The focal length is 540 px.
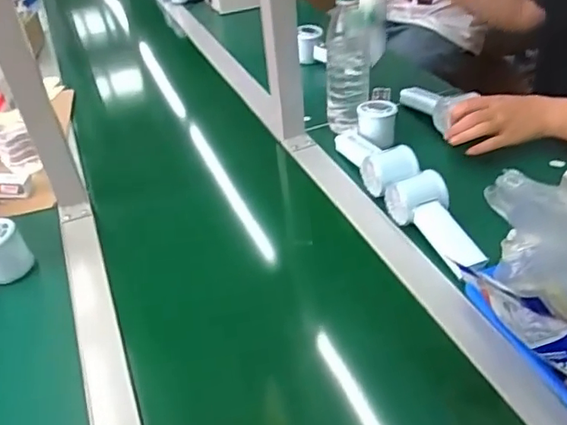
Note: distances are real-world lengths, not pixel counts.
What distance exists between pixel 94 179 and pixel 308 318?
1.24m

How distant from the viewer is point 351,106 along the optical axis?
0.84 meters

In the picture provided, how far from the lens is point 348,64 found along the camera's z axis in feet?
2.54

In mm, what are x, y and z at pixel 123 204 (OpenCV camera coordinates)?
(-637, -32, 2160)

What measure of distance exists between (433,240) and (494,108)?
226 millimetres

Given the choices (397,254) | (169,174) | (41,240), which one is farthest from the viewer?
(169,174)

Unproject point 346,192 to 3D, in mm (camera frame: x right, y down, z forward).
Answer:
(84, -27, 726)

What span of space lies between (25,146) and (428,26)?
114.0cm

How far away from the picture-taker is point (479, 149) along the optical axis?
74.8 centimetres

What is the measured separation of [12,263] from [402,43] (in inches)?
48.06

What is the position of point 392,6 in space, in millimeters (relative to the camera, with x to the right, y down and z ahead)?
(297, -563, 1479)

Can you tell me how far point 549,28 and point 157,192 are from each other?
1.51 m

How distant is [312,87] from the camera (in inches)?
43.46

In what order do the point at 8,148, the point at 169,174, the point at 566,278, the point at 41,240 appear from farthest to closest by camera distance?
the point at 169,174
the point at 8,148
the point at 41,240
the point at 566,278

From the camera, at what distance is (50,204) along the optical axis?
763mm

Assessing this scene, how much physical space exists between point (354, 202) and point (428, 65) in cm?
97.2

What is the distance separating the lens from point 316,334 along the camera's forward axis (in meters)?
1.33

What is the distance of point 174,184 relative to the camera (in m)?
2.07

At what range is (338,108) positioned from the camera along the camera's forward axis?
0.85m

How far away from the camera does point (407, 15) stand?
1.49m

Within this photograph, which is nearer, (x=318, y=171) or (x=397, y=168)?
(x=397, y=168)

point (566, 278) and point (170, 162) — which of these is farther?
point (170, 162)
